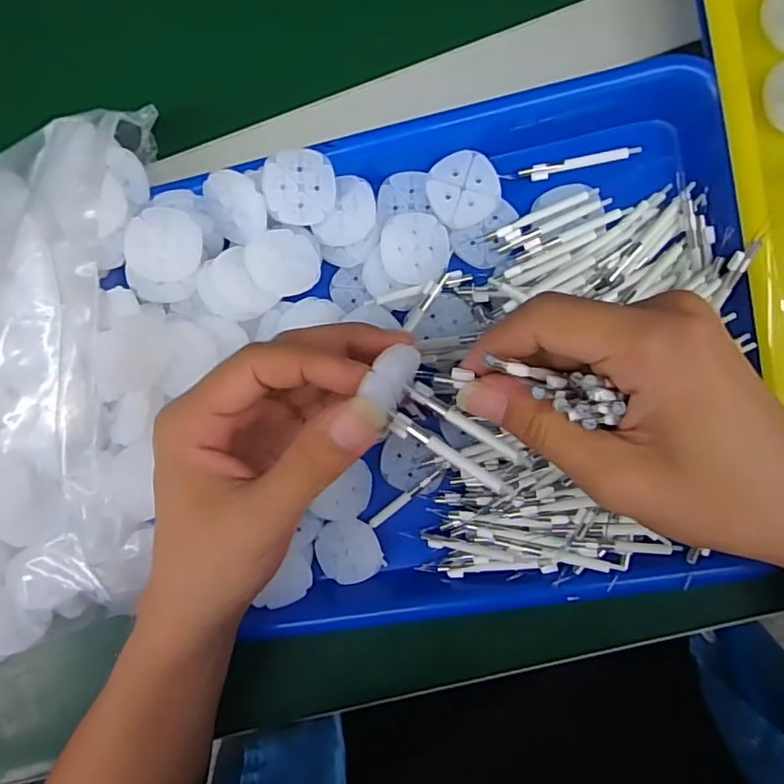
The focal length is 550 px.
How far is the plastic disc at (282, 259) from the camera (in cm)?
28.2
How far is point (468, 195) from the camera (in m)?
0.280
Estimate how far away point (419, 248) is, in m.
0.283
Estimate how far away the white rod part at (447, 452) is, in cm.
20.8
